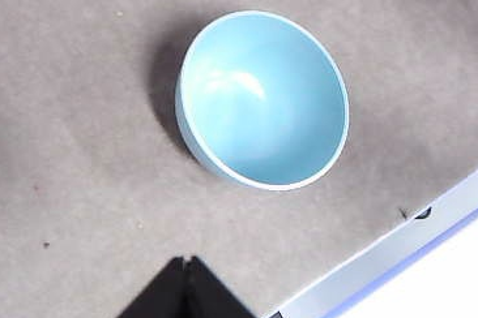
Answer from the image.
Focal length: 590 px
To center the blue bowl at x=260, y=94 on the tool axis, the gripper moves 5.4 centimeters to the right and 3.6 centimeters down.
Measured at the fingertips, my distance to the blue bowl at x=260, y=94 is 32.0 centimeters.
